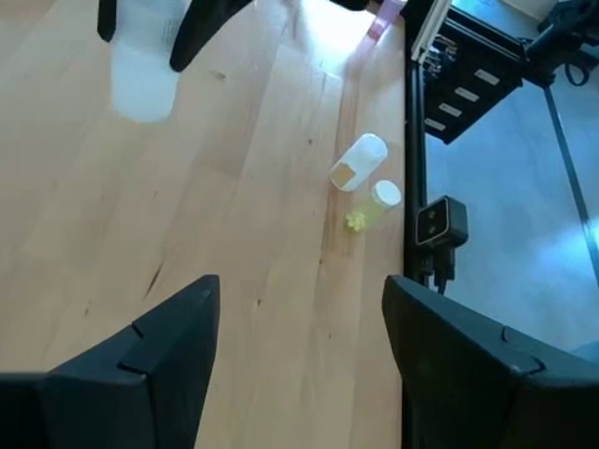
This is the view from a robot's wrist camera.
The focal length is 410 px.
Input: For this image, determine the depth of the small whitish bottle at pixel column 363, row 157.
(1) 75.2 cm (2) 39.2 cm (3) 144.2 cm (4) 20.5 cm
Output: (2)
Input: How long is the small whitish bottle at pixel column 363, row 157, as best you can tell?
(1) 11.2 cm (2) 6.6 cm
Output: (2)
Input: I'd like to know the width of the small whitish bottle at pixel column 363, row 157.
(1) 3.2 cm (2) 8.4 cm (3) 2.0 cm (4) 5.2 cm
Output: (1)
